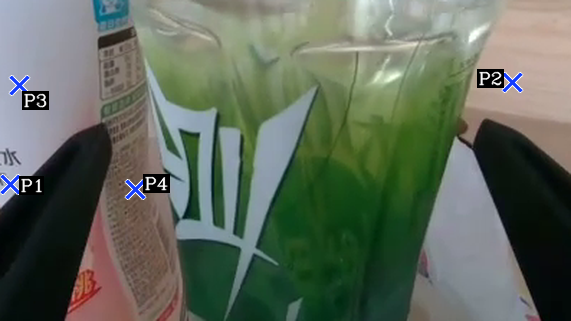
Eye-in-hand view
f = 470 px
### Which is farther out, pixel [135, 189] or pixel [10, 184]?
Farther: pixel [135, 189]

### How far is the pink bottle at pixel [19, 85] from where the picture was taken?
It's about 9.5cm away.

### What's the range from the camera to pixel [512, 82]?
That's 37.6cm.

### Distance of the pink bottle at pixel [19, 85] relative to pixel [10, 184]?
Straight line: 2.8cm.

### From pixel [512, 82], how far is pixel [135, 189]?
33.4cm or so.

